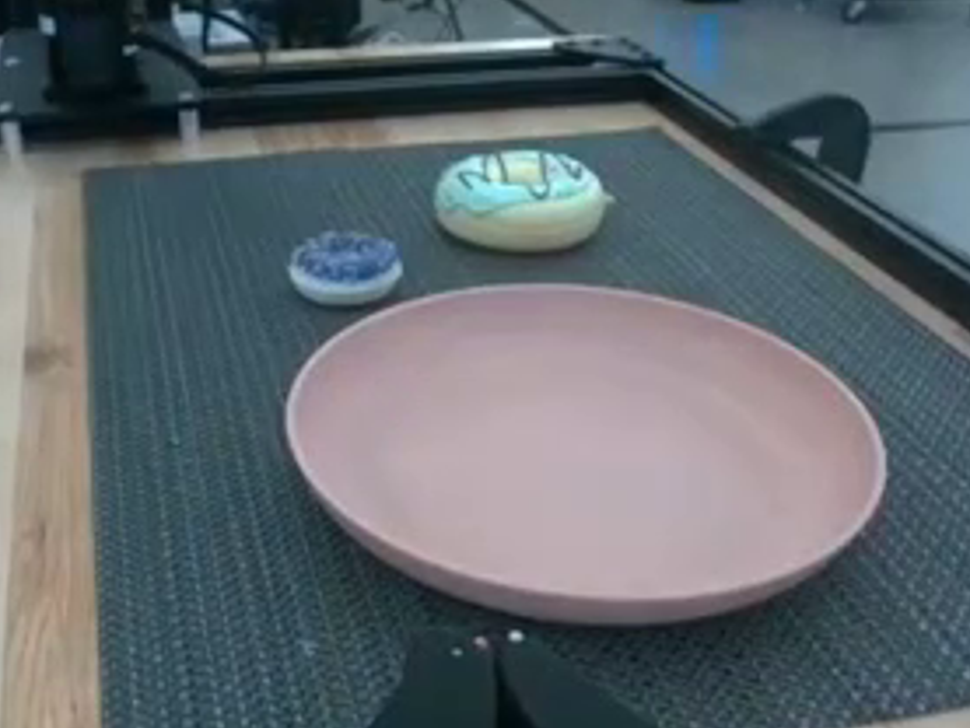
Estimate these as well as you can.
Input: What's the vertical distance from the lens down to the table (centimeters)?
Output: 22.7 centimetres
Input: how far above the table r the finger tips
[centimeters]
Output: 14.9 centimetres
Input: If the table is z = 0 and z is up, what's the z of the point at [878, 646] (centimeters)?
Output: 0.0 centimetres
